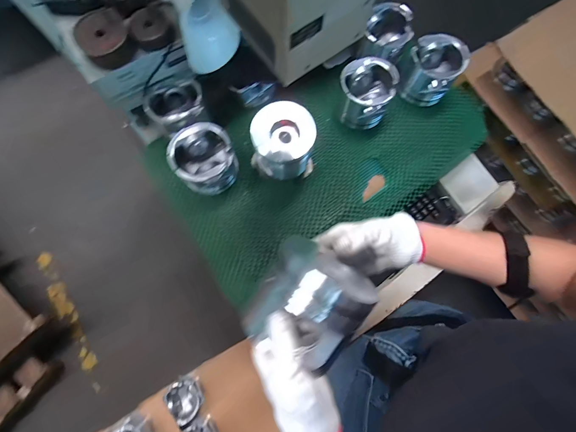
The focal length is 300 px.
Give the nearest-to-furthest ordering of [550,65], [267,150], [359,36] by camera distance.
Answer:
1. [359,36]
2. [267,150]
3. [550,65]

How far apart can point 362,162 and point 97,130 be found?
1875mm

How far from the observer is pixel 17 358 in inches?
44.15

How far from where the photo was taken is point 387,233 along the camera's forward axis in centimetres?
35.0

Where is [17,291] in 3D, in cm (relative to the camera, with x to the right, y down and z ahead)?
(-121.8, 34.1, 134.1)

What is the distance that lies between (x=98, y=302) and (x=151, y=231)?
1.807 ft

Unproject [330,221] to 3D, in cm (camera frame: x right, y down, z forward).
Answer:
(8.6, 1.2, 60.8)

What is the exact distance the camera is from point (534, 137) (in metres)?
0.845

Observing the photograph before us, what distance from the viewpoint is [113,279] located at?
5.891 ft

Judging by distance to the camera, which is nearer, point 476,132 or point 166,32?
point 166,32

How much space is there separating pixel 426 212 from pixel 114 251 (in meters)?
1.822

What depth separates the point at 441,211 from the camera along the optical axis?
71.7 cm

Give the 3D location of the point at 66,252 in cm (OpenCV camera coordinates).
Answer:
(-120.4, 19.9, 161.8)

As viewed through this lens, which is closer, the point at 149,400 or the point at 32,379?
the point at 149,400

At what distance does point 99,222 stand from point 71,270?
31.4 cm

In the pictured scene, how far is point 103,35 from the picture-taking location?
1.683 feet

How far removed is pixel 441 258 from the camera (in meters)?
0.392

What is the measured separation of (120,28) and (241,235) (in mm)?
428

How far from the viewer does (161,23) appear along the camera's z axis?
20.96 inches

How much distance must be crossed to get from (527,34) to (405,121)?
0.644 m

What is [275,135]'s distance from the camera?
1.738 ft

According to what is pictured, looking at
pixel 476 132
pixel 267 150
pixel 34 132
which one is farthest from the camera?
pixel 34 132

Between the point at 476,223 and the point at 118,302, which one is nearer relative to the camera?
the point at 476,223
